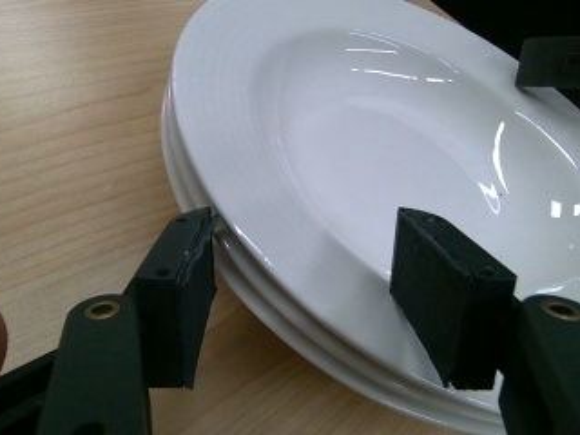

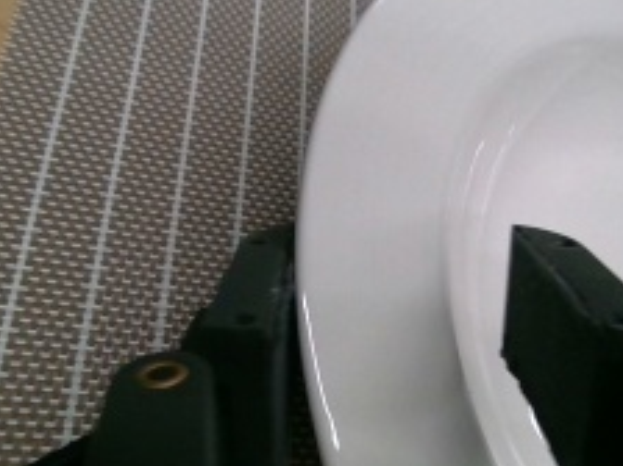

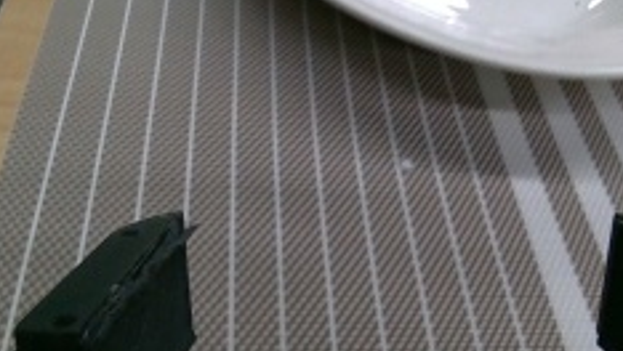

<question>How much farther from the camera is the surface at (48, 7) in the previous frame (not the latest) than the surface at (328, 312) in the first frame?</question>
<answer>2.9 centimetres</answer>
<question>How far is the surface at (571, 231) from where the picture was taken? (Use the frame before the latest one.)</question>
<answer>14.2 centimetres</answer>
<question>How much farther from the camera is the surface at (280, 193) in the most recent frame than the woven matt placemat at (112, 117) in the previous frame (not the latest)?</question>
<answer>4.1 centimetres</answer>
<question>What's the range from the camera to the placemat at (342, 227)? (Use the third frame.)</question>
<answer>16.4 centimetres</answer>
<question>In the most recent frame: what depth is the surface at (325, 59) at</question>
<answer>20.9 centimetres</answer>
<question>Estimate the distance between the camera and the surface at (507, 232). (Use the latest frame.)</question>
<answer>17.0 centimetres</answer>
